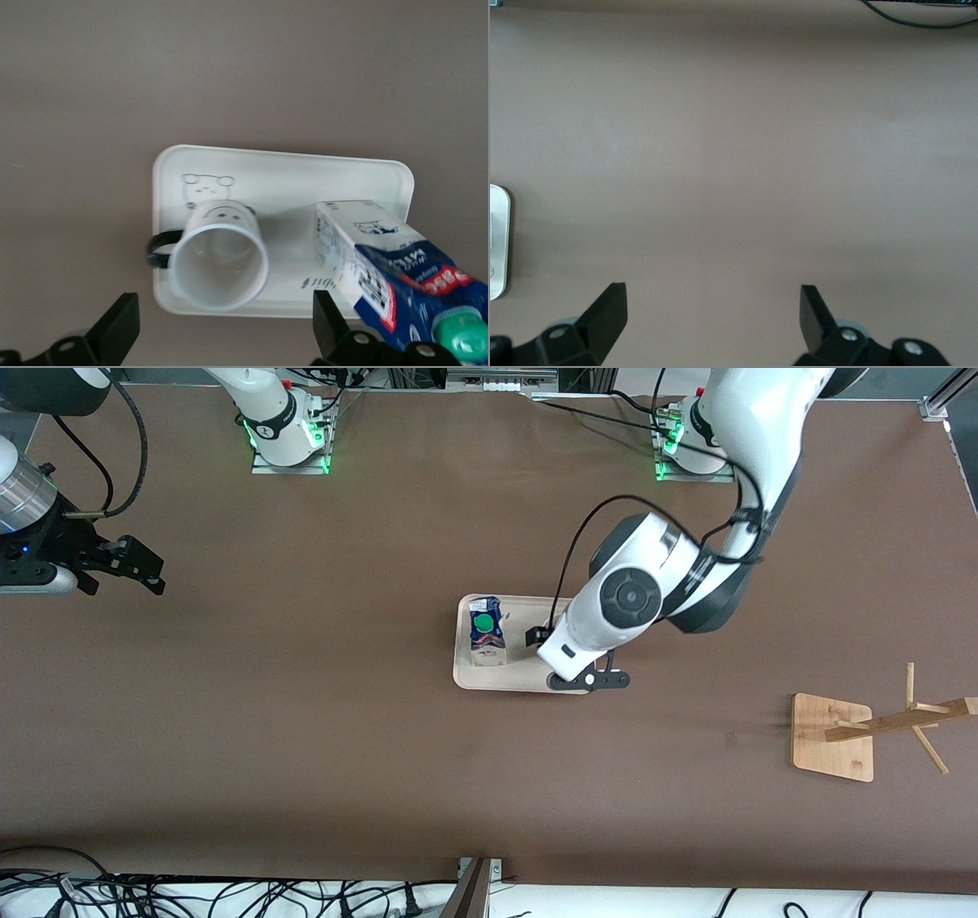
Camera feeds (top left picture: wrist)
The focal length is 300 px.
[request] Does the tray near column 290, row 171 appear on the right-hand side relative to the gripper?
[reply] Yep.
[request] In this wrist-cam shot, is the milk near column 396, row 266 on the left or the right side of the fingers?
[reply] Right.
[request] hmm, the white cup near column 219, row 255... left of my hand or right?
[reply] Left.
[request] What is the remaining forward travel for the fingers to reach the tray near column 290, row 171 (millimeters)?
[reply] About 191 mm.
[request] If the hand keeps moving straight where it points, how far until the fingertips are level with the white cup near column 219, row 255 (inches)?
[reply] About 8.0 in.
